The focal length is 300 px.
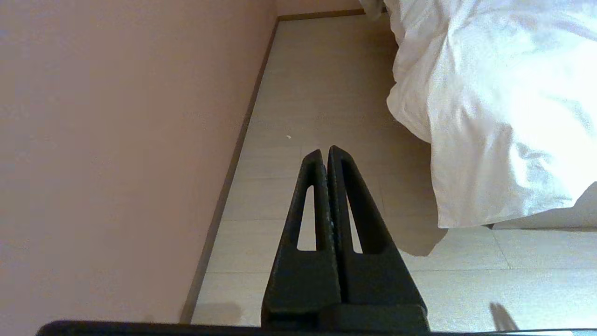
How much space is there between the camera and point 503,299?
29.52 inches

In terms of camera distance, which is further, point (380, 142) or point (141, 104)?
point (380, 142)

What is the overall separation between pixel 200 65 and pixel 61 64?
49.7 cm

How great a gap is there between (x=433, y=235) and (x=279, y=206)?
486mm

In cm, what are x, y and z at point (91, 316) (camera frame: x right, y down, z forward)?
(-33.6, 22.9, 48.0)

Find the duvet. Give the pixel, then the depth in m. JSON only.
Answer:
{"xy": [490, 117], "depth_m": 0.535}

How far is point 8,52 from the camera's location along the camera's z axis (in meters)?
0.364

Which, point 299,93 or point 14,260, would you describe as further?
point 299,93

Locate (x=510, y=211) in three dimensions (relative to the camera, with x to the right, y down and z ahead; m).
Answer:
(0.398, 0.072, 0.573)

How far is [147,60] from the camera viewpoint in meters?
0.637

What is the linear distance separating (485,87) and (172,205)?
70.9 cm

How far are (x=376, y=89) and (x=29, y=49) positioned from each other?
1326mm

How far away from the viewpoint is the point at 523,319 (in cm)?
71.4

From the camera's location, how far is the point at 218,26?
104.1 cm

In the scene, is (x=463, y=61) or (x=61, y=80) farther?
(x=463, y=61)

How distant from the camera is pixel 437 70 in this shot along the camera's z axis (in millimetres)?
598

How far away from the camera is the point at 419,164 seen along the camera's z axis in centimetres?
109.8

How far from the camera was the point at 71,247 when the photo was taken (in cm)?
44.4
